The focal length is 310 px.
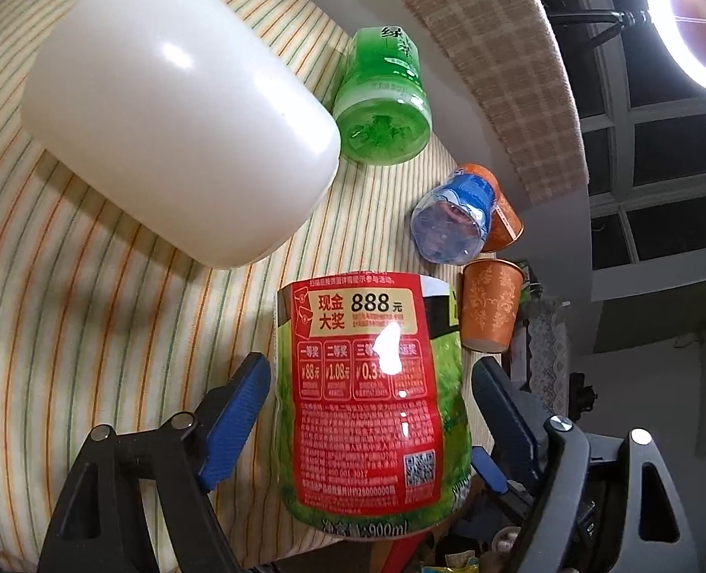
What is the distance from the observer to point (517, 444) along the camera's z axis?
0.07m

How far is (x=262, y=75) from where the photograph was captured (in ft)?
0.23

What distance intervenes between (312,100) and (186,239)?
59mm

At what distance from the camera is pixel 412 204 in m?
0.27

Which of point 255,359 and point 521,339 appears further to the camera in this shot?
point 521,339

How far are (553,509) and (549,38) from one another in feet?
1.30

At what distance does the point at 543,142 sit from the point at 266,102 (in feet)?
1.47

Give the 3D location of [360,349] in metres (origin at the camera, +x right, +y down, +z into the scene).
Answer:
(0.002, 0.020, 0.098)

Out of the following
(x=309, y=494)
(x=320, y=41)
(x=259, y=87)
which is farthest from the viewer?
(x=320, y=41)

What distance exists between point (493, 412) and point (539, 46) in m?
0.37

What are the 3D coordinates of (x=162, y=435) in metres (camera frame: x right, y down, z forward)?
(-0.054, 0.043, 0.069)

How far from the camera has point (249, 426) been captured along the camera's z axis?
9.6 centimetres

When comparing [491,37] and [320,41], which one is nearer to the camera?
[320,41]

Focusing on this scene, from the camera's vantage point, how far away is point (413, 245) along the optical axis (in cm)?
26.6

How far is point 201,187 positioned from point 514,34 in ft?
1.16

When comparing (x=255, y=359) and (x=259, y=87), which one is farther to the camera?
(x=255, y=359)

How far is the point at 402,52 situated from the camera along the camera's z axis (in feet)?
0.59

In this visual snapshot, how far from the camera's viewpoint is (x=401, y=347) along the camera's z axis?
0.10 m

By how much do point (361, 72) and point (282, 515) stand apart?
26.7 cm

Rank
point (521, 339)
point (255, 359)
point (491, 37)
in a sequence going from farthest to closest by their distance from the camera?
point (521, 339) > point (491, 37) > point (255, 359)

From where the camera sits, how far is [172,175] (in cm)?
6.7

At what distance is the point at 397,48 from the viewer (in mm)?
178

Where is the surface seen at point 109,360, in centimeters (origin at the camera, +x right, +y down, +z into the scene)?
(-8.9, 2.8, 8.5)
